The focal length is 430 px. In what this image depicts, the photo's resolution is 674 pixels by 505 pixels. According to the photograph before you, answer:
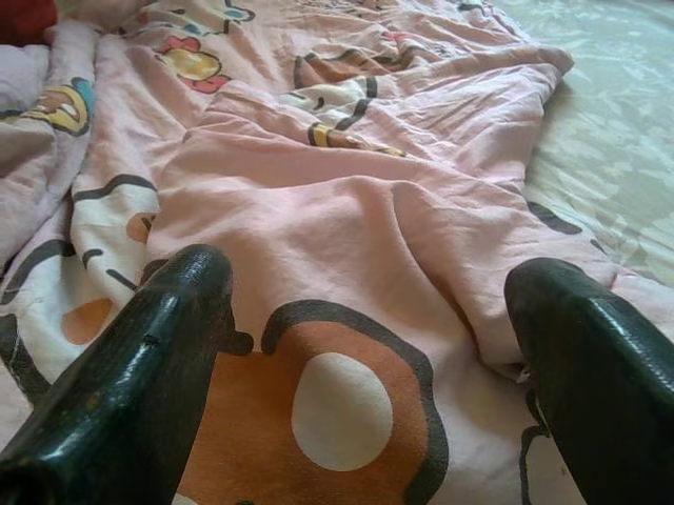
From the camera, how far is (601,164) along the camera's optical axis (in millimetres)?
407

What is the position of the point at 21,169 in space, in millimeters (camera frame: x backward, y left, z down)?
(-260, 196, -52)

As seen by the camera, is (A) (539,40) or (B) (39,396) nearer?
(B) (39,396)

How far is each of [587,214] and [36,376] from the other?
384mm

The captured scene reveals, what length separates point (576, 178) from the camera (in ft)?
1.261

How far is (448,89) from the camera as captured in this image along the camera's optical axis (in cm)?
42.5

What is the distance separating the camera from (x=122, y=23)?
618 mm

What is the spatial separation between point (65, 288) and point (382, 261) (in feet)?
0.586

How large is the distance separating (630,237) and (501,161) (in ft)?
0.367

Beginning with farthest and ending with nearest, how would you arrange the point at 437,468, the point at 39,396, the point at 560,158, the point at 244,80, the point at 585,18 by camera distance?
the point at 585,18 → the point at 244,80 → the point at 560,158 → the point at 39,396 → the point at 437,468

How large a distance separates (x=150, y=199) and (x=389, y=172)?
159 millimetres

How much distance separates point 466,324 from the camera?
0.188 m

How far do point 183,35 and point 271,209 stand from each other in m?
0.434

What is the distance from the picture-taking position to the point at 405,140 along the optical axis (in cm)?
35.3

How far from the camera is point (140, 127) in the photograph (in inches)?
13.42

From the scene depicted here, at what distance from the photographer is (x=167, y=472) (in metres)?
0.067

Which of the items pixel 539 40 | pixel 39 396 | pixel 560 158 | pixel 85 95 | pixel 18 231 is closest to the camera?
pixel 39 396

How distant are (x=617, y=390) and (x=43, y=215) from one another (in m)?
0.299

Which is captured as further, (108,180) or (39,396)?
(108,180)

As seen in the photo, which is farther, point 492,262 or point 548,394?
point 492,262

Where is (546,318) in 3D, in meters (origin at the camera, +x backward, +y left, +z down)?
(-0.084, -0.042, 0.013)

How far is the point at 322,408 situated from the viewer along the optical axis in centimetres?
16.2

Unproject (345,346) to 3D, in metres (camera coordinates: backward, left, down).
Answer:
(-0.171, -0.003, 0.038)
